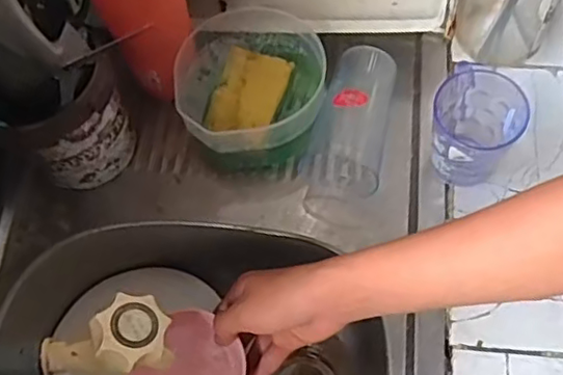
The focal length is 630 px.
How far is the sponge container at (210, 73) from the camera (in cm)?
63.2
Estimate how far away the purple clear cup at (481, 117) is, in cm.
57.2
